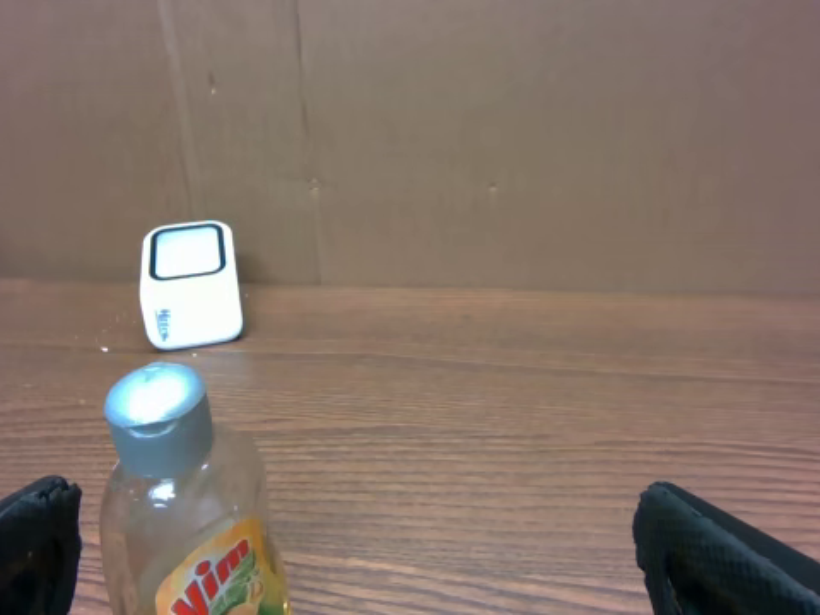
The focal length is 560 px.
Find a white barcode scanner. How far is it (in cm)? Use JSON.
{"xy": [192, 308], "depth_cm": 51.1}
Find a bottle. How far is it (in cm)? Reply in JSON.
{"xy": [192, 562], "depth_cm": 17.8}
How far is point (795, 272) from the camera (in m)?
0.560
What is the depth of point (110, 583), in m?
0.189
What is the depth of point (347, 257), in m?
0.637
